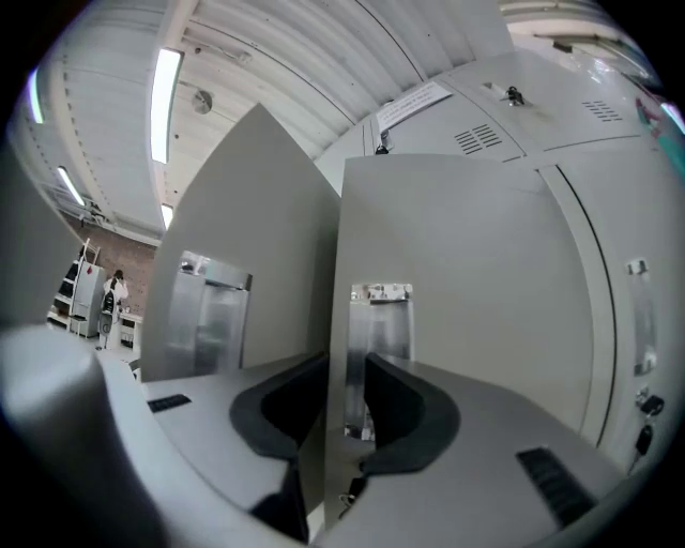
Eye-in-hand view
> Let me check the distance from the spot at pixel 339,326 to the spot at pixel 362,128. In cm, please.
60.7
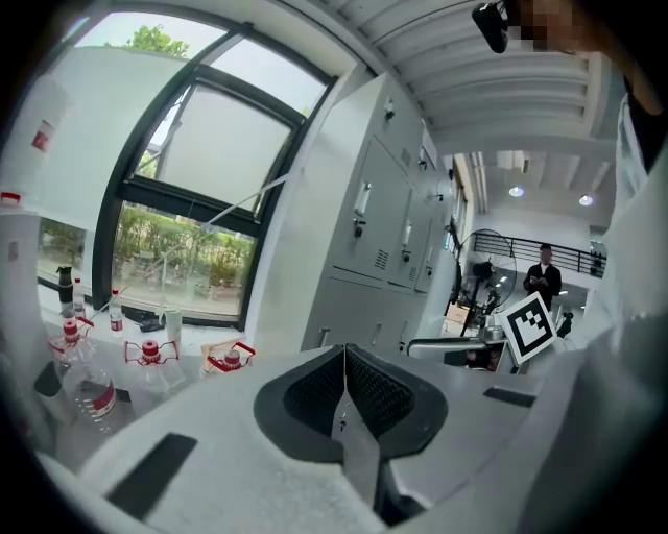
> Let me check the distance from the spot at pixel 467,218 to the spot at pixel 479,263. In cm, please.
526.7
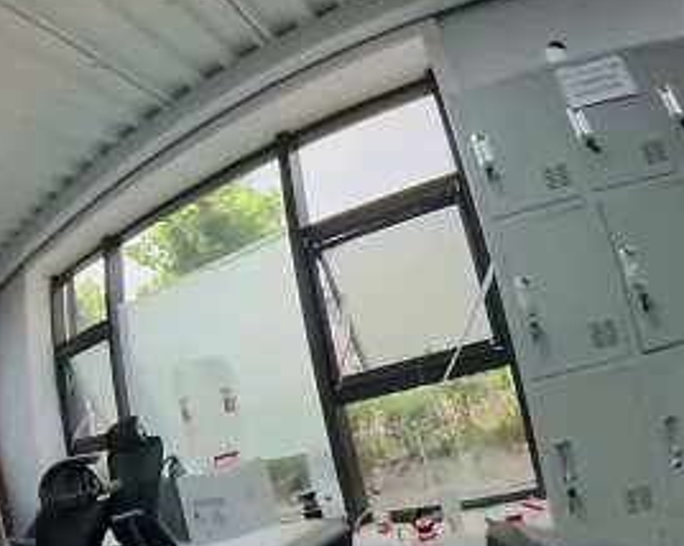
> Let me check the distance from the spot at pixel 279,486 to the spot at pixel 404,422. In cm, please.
85.2
